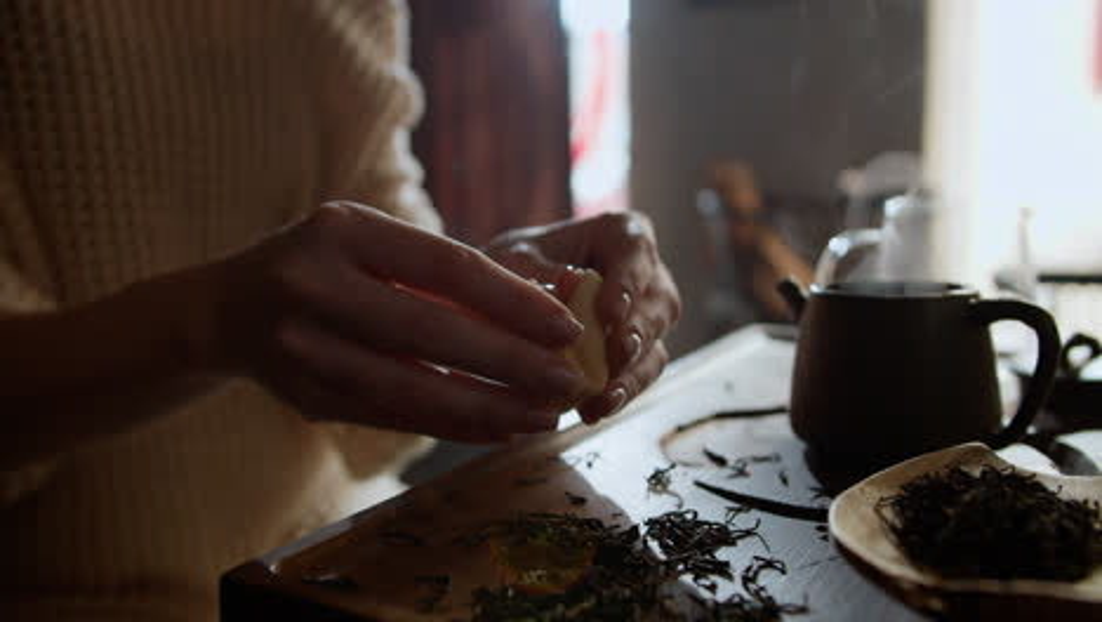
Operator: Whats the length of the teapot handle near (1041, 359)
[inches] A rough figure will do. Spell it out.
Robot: two inches
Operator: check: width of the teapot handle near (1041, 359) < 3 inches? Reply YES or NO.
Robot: YES
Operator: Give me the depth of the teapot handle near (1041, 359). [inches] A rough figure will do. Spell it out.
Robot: nineteen inches
